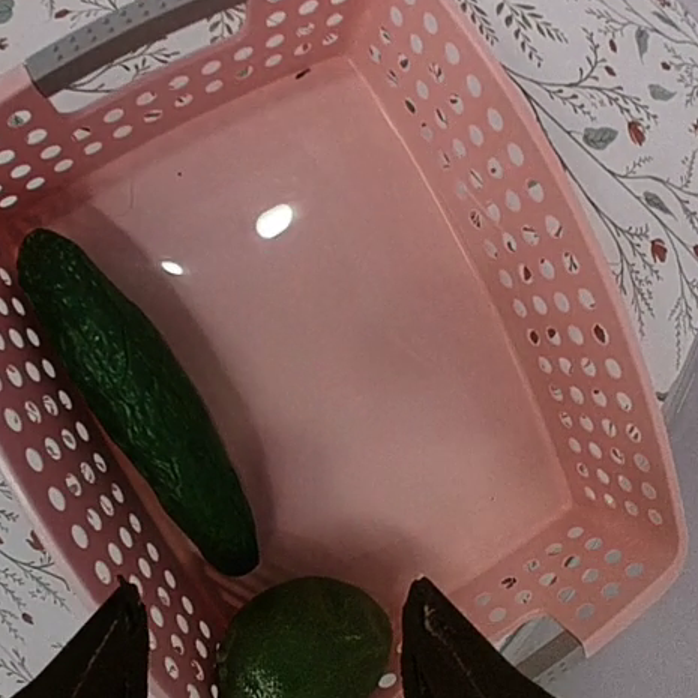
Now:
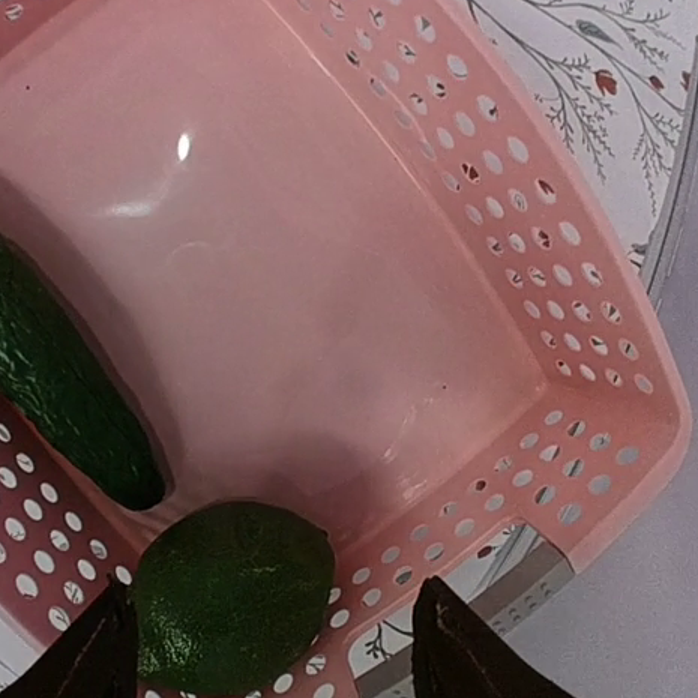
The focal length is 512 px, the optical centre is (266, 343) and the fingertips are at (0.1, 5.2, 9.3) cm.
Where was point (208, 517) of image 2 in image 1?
[301, 589]
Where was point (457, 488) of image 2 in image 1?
[491, 582]
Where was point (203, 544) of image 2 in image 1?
[302, 612]
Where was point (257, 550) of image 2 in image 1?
[346, 621]
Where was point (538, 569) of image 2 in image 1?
[558, 652]
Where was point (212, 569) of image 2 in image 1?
[313, 634]
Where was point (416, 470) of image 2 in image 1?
[459, 563]
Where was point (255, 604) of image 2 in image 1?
[344, 664]
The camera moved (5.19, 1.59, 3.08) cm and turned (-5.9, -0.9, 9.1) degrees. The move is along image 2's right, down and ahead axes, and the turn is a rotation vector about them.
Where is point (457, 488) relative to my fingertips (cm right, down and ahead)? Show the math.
Same point in image 1: (491, 582)
Lens distortion: too large to triangulate
Depth by eye ≈ 19.9 cm
Right of the camera ≈ 8.0 cm
Down from the camera ≈ 6.1 cm
From the fingertips = (right, down, depth) − fingertips = (8.0, 6.1, 19.9) − (0.1, 5.2, 9.3) = (7.9, 0.9, 10.6) cm
If I closed now, would that point be between the fingertips? no
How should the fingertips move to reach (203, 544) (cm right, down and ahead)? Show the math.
Same point in image 1: (302, 612)
Lens distortion: too large to triangulate
Depth by eye ≈ 15.8 cm
Right of the camera ≈ -2.1 cm
Down from the camera ≈ 6.6 cm
From the fingertips = (right, down, depth) − fingertips = (-2.1, 6.6, 15.8) − (0.1, 5.2, 9.3) = (-2.2, 1.4, 6.5) cm
If I closed now, would that point be between the fingertips? no
